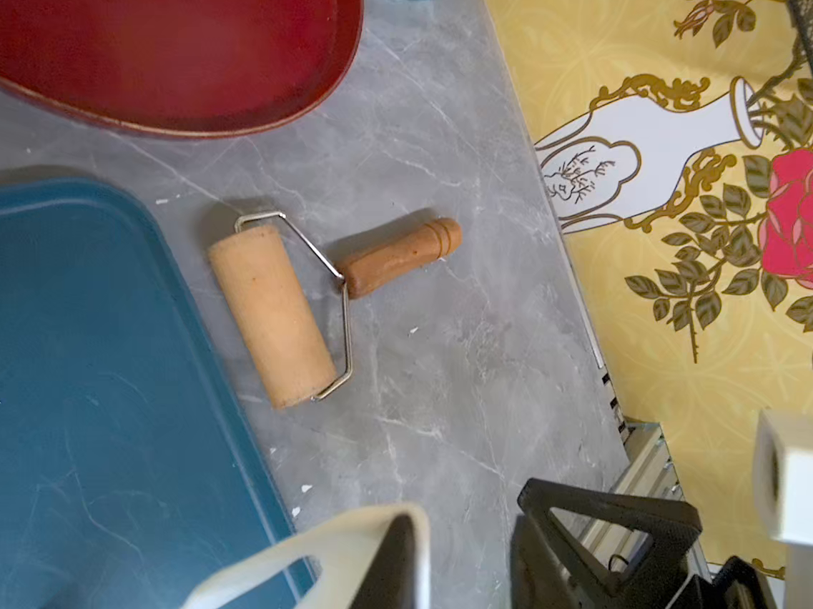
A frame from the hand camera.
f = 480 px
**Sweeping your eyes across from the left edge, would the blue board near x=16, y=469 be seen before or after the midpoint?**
Before.

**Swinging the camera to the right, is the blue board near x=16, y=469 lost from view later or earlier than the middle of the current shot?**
Earlier.

